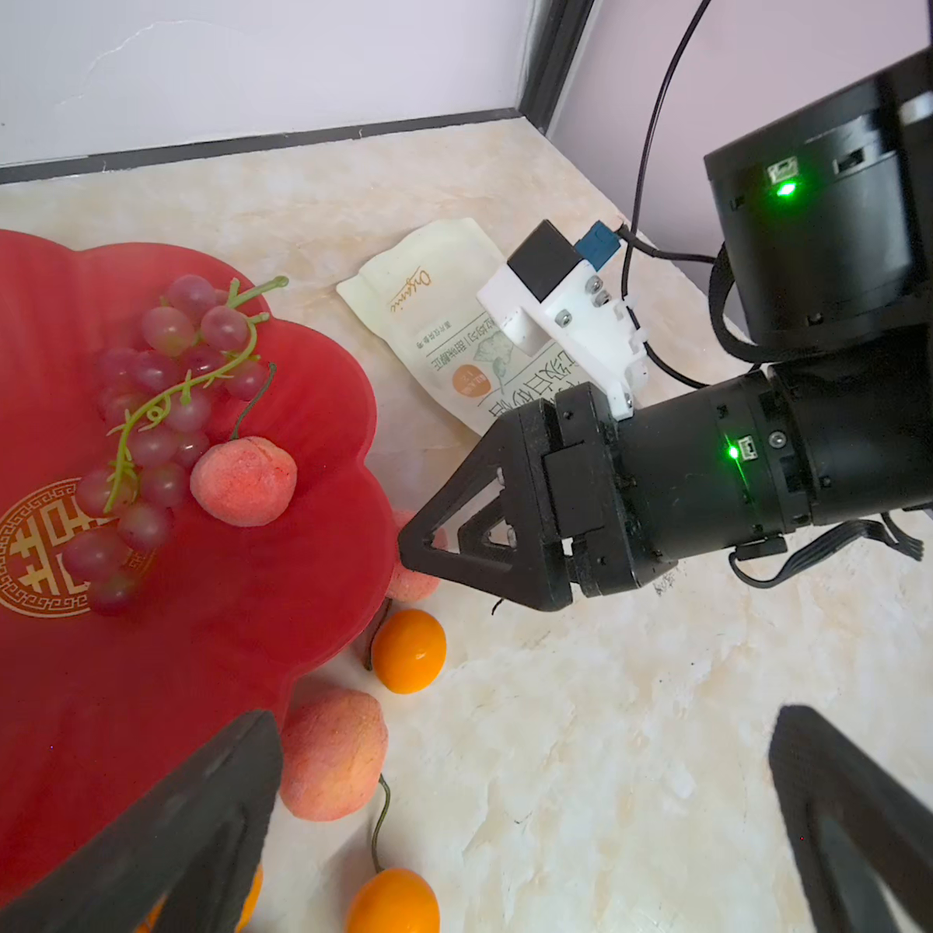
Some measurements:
Starting at the peach at pixel [243, 480] in the picture, which horizontal direction leads away from the orange at pixel [409, 650], right or left? -> left
Pulled directly away from the camera, would the printed paper packet at pixel [453, 323] lead the way ahead of the orange at pixel [409, 650]? -> yes
Sorting the orange at pixel [409, 650] and the peach at pixel [243, 480] by pixel x in ascending order, which comes first, the orange at pixel [409, 650] or the peach at pixel [243, 480]? -> the peach
In a Cartesian frame with y pointing up over the image, would subtracting the y of the peach at pixel [243, 480] from the y of the printed paper packet at pixel [453, 323] give a negative or positive number? -> positive
